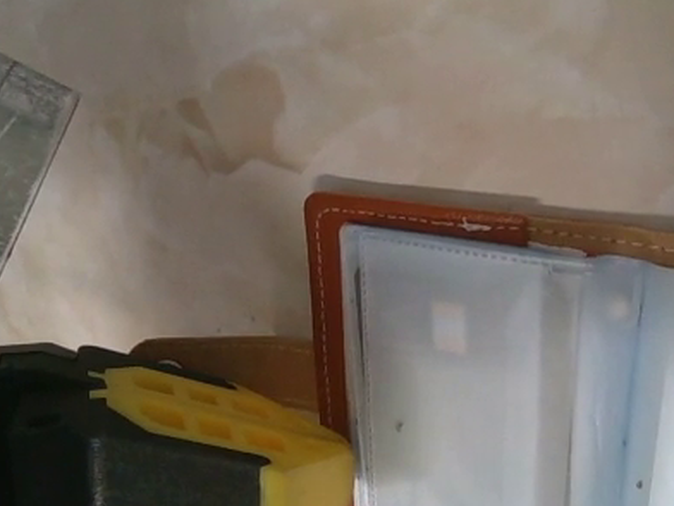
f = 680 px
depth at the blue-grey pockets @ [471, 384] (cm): 14.0
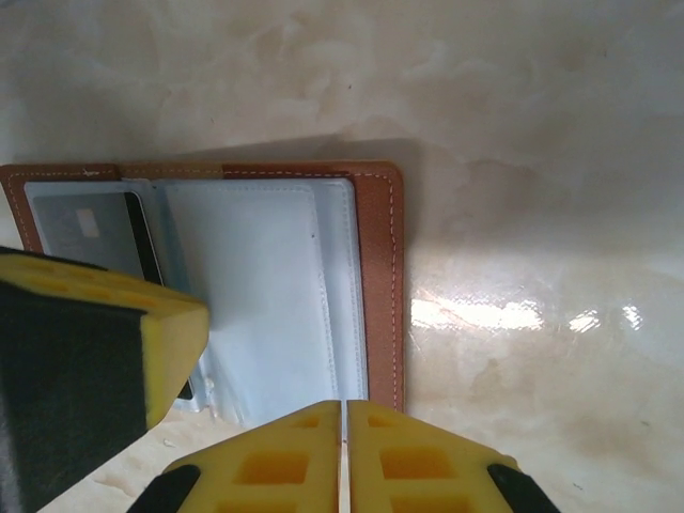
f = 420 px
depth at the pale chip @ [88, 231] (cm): 15.4
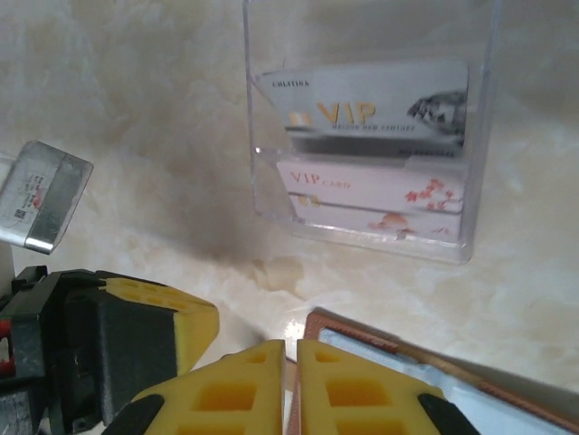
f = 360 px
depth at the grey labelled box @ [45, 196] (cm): 13.9
